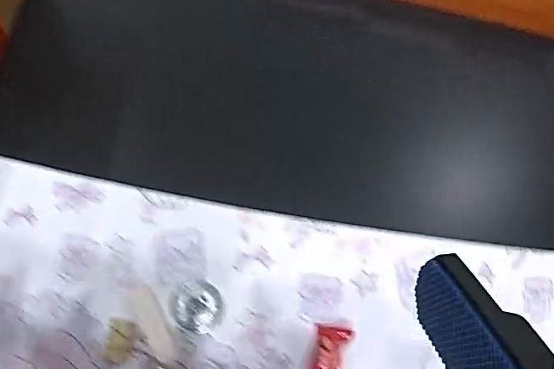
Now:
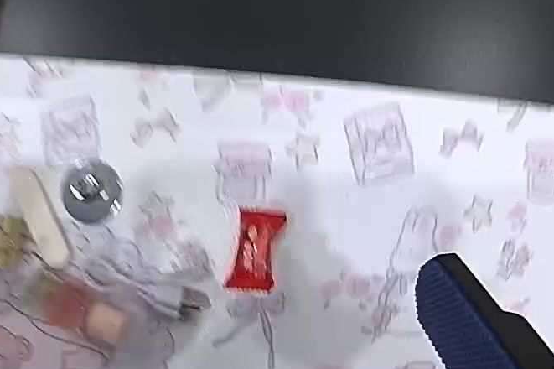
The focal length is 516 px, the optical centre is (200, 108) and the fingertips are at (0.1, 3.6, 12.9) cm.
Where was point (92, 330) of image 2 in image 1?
out of view
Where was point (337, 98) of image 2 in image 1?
[391, 243]
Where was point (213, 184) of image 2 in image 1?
[296, 305]
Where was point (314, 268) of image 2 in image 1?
out of view
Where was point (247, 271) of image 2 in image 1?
out of view
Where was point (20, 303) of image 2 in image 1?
out of view
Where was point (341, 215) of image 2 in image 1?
[390, 330]
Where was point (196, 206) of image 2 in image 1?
[282, 321]
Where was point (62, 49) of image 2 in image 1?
[171, 185]
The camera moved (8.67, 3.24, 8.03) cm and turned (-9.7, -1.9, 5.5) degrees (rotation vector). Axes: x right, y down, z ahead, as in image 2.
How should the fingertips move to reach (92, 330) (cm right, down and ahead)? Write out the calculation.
In image 1: out of view, so can't triangulate
Estimated depth ≈ 25.8 cm
Right of the camera ≈ -5.8 cm
Down from the camera ≈ 12.0 cm
Offset = (right, down, depth) − fingertips = (-5.8, 12.0, 25.8) − (0.1, 3.6, 12.9) = (-5.9, 8.4, 12.9) cm
Is that point where the fingertips would close? no
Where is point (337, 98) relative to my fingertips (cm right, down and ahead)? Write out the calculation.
In image 1: (391, 243)
Lens distortion: too large to triangulate
Estimated depth ≈ 29.6 cm
Right of the camera ≈ 8.1 cm
Down from the camera ≈ -0.6 cm
Offset = (right, down, depth) − fingertips = (8.1, -0.6, 29.6) − (0.1, 3.6, 12.9) = (8.0, -4.2, 16.7) cm
Is that point where the fingertips would close? no
